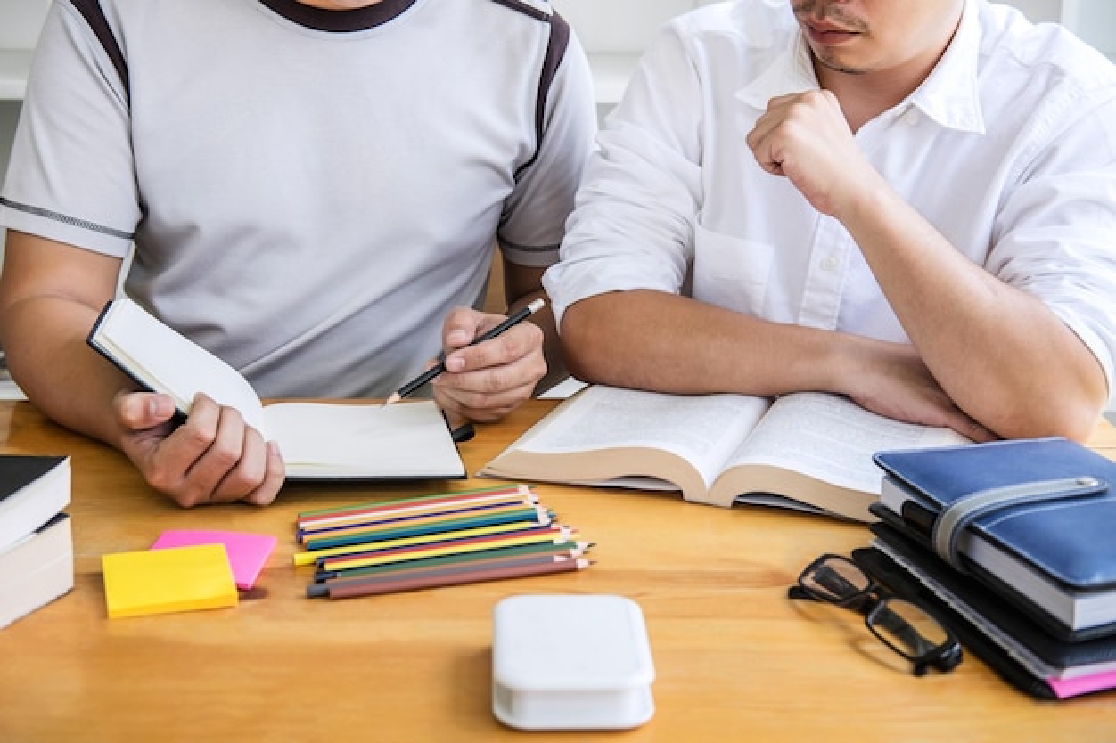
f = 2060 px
Need to know how long the red pencil at (443, 579) is before moving on. [m] Just the number.
0.17
For the white plastic container and the open book on table at (717, 446), which is farther from the camera?
open book on table
The white plastic container: how wide? [m] Just the number.
0.09
The red pencil at (443, 579) — depth? [m] Just the number.
1.23
Which sits in front relative to the camera, the book page at (649, 424) or the eyeglasses?
eyeglasses
need distance the open book on table at (717, 446) to the red pencil at (443, 579)
[m] Just the number.
0.26
